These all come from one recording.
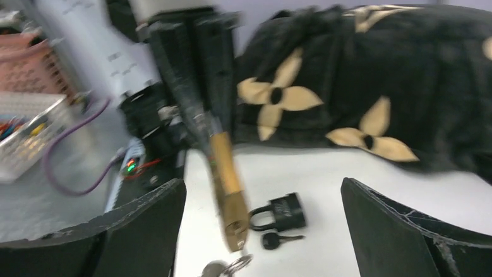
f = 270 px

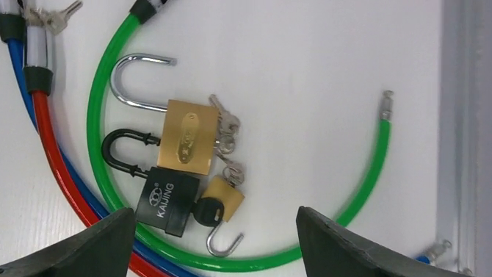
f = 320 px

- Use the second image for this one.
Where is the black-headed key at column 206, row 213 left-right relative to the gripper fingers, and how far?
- 10 millimetres to the left.
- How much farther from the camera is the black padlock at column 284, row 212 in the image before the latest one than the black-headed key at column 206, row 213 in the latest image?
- 115 millimetres.
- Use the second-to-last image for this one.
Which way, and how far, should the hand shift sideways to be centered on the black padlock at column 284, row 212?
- 29 millimetres to the right.
